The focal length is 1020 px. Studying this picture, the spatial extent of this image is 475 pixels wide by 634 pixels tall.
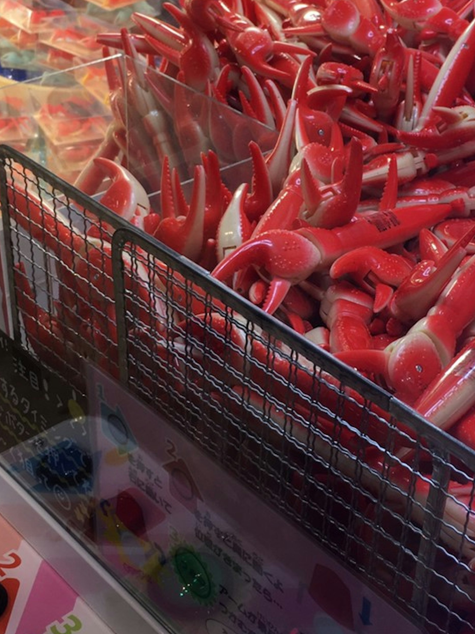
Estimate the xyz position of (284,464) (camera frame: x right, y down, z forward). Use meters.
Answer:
(0.04, 0.12, 0.82)

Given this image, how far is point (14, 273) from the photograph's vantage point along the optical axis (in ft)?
3.47

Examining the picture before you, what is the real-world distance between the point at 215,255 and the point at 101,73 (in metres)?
0.42

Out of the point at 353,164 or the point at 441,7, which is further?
the point at 441,7

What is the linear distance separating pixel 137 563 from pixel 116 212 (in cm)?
36

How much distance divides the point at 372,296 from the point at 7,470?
55 cm

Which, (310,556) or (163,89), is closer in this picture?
(310,556)

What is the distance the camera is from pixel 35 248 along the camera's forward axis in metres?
1.03

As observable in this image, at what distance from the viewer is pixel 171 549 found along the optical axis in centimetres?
101

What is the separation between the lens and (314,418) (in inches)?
30.8

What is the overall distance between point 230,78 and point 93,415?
0.41 meters

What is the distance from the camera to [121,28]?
1.54 m

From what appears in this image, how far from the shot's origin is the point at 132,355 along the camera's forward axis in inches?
36.8

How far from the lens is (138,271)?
0.89 metres

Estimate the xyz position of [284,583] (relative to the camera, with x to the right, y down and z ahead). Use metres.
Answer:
(0.04, 0.22, 0.88)

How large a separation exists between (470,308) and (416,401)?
89 millimetres

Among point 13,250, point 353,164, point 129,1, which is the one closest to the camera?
point 353,164

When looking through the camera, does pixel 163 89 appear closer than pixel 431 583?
No

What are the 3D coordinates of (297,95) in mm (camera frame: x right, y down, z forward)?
(63, -231, 1053)

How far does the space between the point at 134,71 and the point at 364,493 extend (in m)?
0.65

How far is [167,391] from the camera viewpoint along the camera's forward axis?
91cm

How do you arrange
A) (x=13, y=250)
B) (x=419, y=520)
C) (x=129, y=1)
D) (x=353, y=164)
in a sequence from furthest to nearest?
(x=129, y=1)
(x=13, y=250)
(x=353, y=164)
(x=419, y=520)

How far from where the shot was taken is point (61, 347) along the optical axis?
41.1 inches
